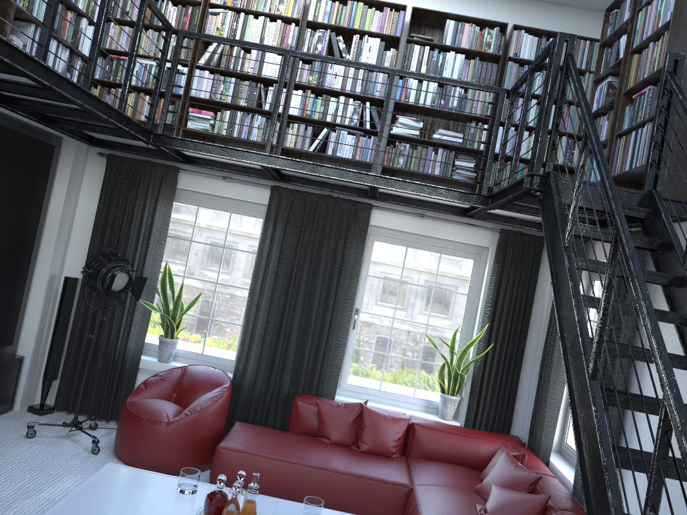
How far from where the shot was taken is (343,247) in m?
5.36

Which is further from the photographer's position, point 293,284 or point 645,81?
point 293,284

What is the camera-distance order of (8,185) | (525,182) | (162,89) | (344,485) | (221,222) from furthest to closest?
(221,222), (162,89), (8,185), (344,485), (525,182)

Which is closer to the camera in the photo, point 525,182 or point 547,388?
point 525,182

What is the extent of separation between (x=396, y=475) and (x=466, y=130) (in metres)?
2.89

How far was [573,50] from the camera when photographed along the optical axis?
339 centimetres

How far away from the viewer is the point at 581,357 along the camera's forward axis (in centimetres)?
237

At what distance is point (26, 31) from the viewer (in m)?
3.93

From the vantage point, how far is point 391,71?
4.56 meters

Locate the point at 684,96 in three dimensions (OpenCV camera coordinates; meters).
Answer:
(1.80, -0.72, 3.13)

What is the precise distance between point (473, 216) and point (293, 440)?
8.06 feet

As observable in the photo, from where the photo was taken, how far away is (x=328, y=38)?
5276 millimetres

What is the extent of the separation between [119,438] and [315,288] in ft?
6.49

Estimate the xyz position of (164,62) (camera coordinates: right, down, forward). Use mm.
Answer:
(-1374, -1309, 4550)

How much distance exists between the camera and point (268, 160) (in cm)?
457

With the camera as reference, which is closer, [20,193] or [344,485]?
[344,485]

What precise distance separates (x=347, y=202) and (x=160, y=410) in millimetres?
2318

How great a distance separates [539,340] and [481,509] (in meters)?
1.92

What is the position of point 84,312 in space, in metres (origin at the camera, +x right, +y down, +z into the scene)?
(-2.34, 0.71, 5.37)

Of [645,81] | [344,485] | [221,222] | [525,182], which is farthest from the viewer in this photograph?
[221,222]

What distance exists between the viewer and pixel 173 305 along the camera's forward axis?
532 centimetres

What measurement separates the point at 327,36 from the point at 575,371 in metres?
3.84

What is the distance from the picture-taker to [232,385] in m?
5.33
